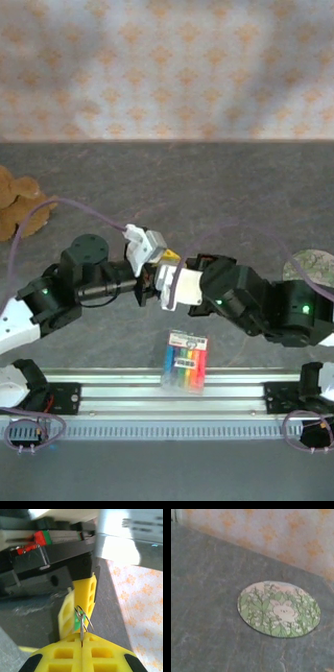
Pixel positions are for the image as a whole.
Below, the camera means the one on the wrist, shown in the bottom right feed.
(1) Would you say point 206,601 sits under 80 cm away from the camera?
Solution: yes
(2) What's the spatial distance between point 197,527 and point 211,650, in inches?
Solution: approximately 21.5 in
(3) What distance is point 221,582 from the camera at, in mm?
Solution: approximately 588 mm
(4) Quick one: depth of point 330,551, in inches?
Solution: approximately 27.0 in
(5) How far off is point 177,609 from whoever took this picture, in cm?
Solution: approximately 50.4 cm
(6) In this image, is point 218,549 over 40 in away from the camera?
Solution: no
